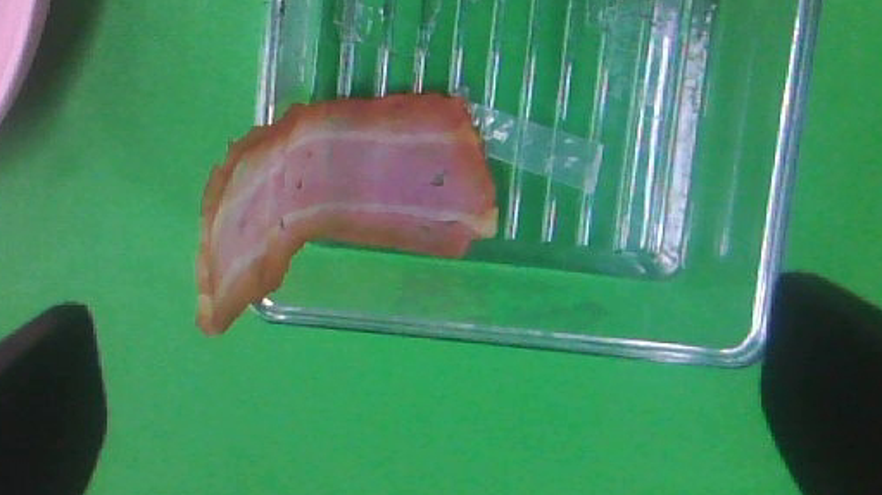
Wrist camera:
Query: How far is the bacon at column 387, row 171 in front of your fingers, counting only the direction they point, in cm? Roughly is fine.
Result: 13 cm from the fingertips.
